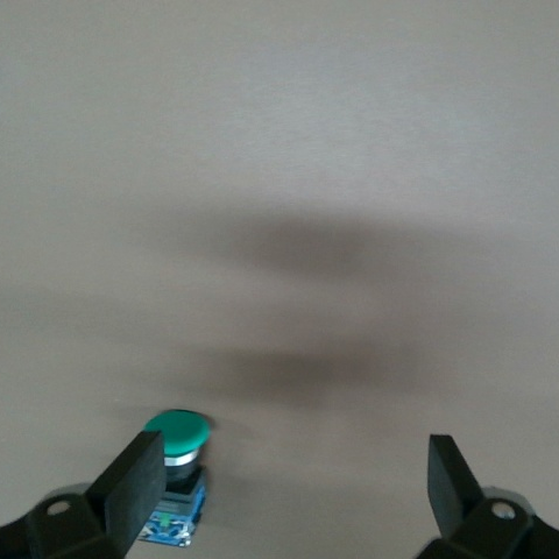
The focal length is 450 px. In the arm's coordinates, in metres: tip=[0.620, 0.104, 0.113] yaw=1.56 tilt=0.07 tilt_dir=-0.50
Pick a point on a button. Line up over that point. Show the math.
Button: at (176, 461)
Spot straight below the gripper: (316, 345)
Offset right in the picture ≈ -0.082 m
Offset up in the picture ≈ -0.063 m
Picture right, in the arm's axes = (cos(yaw), sin(yaw)) = (cos(1.56), sin(1.56)) = (0.011, 1.000)
Picture up, in the arm's axes = (-sin(yaw), cos(yaw)) = (-1.000, 0.011)
Move = offset right * picture right + offset up * picture up = -0.082 * (0.011, 1.000) + (-0.063) * (-1.000, 0.011) = (0.062, -0.083) m
Goal = tip + move = (0.620, 0.104) + (0.062, -0.083) = (0.682, 0.021) m
Length of the move = sqrt(0.062^2 + (-0.083)^2) = 0.104 m
Lined up already (within 0.02 m)? 0.104 >= 0.02, so no
